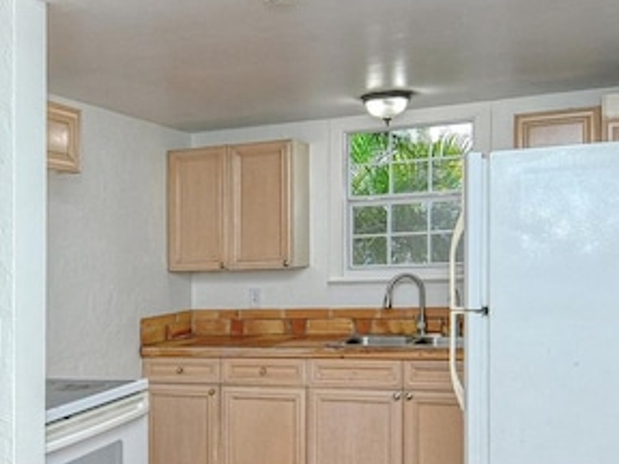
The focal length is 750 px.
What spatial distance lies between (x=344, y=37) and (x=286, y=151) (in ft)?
4.92

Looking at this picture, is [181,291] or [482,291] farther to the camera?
[181,291]

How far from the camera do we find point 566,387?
2371mm

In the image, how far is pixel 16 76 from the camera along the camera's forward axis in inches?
83.0

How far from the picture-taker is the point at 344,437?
374 centimetres

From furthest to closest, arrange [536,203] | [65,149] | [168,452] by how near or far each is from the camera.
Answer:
[168,452], [65,149], [536,203]

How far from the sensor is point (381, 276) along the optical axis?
444 cm

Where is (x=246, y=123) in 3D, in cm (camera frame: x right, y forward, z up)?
(-38, 451, 64)

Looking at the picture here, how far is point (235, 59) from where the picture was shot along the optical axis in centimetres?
311

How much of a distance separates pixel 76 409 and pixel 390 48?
1798 mm

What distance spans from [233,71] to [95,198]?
3.60 feet

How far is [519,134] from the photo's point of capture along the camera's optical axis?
3.79 metres

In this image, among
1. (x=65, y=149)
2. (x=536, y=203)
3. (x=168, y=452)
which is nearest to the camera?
(x=536, y=203)

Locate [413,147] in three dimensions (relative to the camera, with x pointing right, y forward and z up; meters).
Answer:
(0.61, 4.50, 0.49)

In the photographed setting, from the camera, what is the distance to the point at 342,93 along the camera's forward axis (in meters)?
3.80

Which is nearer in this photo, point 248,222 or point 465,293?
point 465,293

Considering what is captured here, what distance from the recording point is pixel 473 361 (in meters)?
2.48

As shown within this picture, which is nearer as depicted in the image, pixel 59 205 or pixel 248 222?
pixel 59 205

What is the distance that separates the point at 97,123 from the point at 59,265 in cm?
80

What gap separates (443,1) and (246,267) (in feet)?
7.31

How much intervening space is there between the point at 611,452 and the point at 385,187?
8.01 feet

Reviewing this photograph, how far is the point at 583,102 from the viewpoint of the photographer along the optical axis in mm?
3897

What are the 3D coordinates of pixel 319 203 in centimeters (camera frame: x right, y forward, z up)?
(5, 457, 17)
